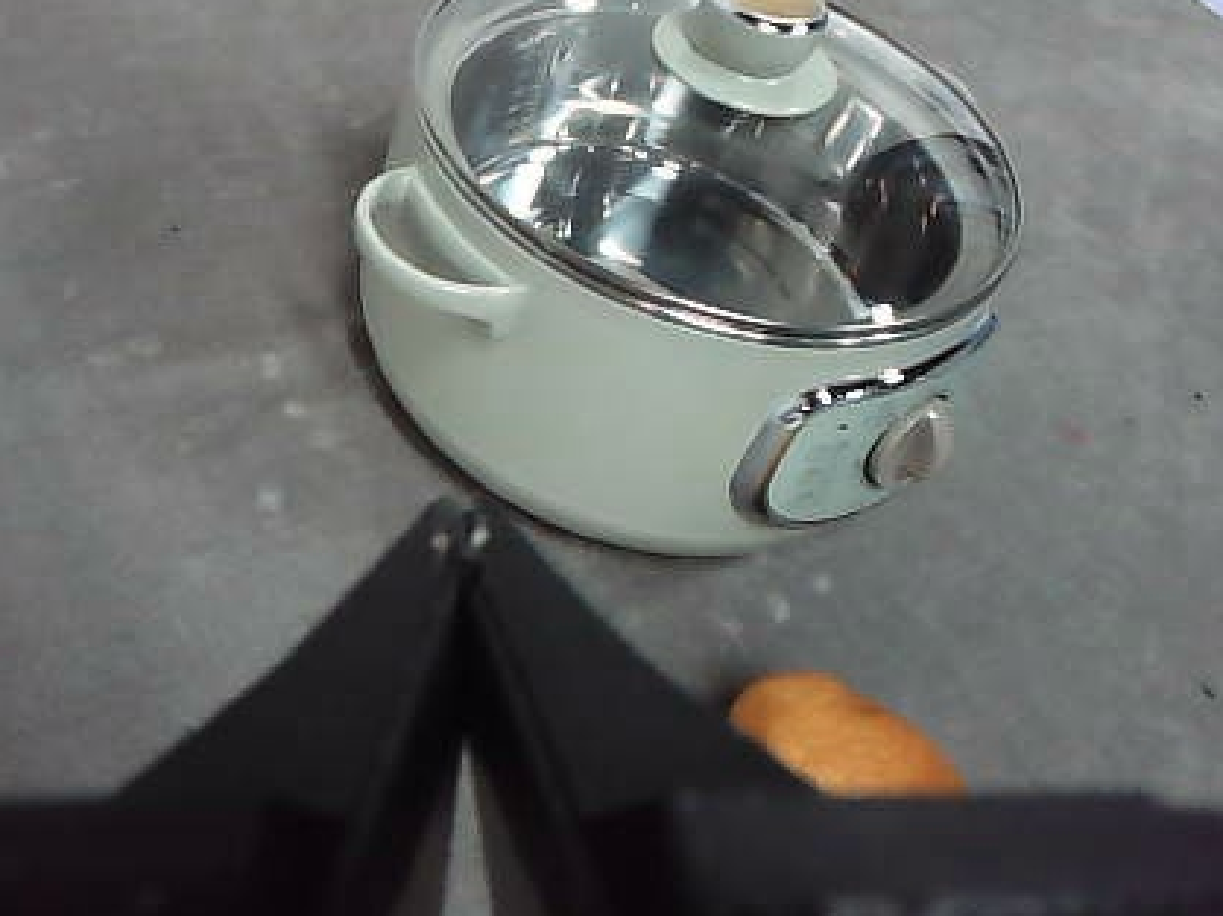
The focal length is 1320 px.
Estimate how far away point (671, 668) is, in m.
0.487
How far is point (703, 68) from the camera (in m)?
0.479
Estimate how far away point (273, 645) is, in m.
0.462
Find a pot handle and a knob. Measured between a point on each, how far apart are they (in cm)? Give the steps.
Pot handle: at (487, 302), depth ≈ 44.0 cm
Knob: at (917, 446), depth ≈ 46.6 cm
Offset across the image ≈ 15.9 cm
Depth offset = 46.6 − 44.0 = 2.6 cm
Straight-line distance = √(offset across the image² + depth offset²) = √(15.9² + 2.6²) = 16.1 cm
